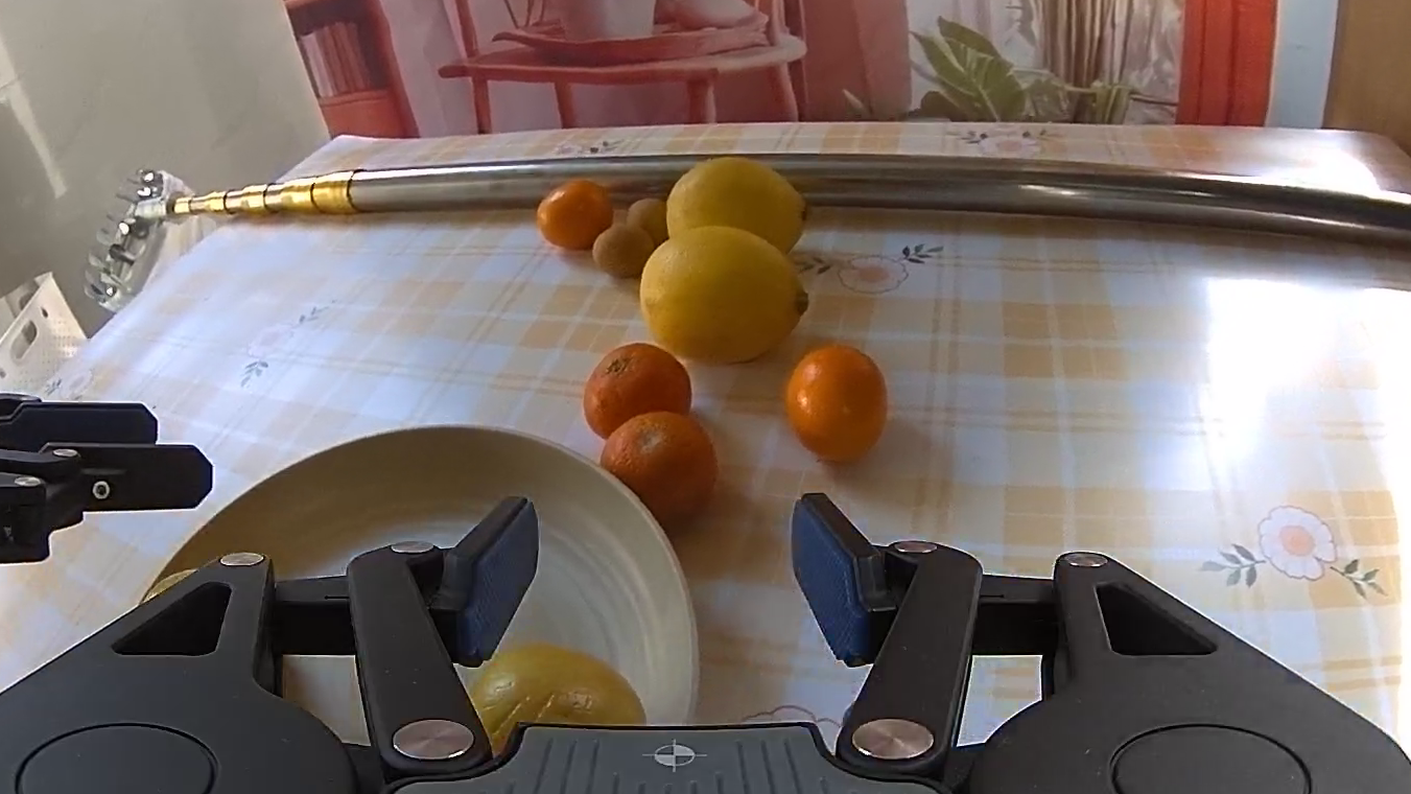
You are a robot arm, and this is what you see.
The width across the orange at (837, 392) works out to 0.034 m.
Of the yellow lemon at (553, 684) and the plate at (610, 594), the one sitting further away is the plate.
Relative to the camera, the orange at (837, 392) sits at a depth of 0.250 m.
